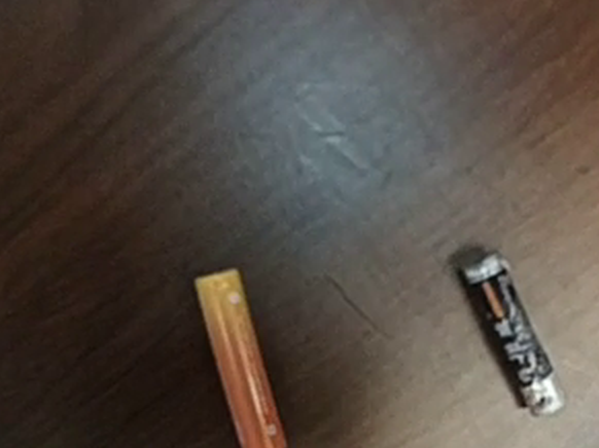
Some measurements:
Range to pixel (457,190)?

165 mm

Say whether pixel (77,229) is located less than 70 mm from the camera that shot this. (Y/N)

N

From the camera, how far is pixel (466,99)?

166 mm

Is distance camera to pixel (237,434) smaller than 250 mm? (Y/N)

Y

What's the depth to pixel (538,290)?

164 mm

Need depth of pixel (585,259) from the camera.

165 mm

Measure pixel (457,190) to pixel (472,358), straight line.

42 mm

